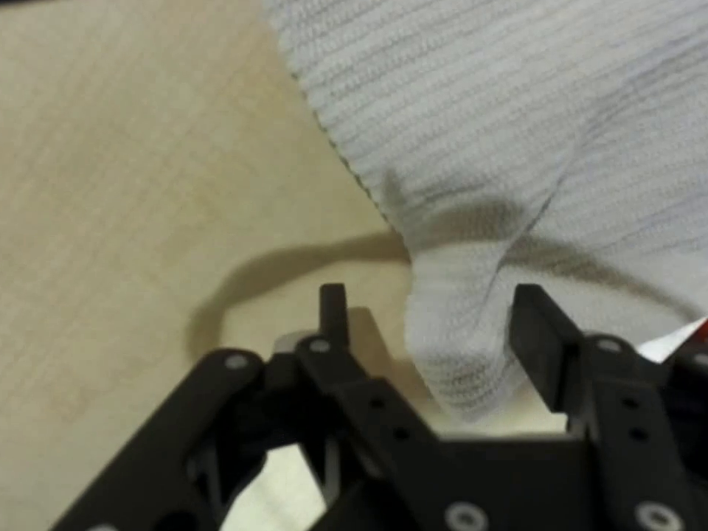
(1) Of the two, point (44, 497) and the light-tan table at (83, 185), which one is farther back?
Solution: point (44, 497)
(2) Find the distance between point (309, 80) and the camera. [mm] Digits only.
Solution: 171
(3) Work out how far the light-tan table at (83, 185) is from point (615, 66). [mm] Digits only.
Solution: 177
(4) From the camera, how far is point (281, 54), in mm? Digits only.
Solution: 172
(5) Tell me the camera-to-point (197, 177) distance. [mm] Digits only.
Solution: 179
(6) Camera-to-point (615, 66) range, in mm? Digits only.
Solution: 179
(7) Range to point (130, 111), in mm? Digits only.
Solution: 169
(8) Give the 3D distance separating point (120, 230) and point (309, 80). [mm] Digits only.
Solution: 80
